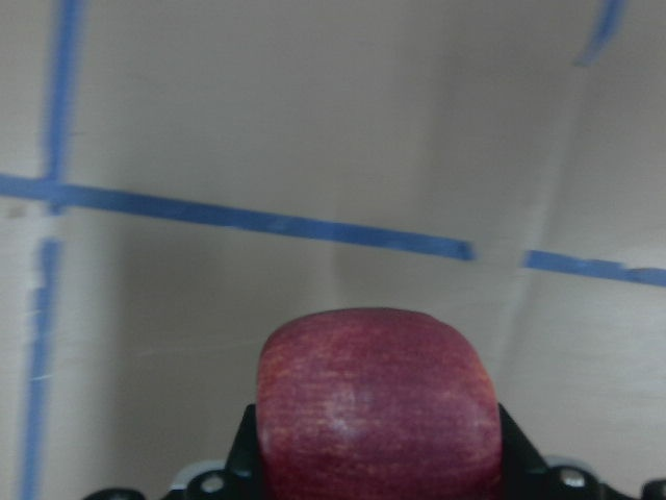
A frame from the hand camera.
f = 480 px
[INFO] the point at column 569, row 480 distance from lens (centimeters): 10.6
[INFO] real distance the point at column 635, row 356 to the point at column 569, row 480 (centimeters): 21.7
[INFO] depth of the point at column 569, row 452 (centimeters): 29.3
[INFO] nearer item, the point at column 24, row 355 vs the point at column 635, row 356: point at column 24, row 355
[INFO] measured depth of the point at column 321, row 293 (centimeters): 25.0
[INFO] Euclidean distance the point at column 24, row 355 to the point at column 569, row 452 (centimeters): 30.9
